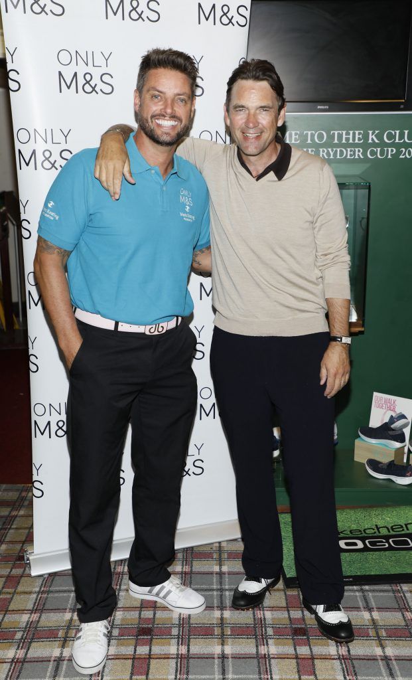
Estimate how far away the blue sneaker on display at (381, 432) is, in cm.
309.4
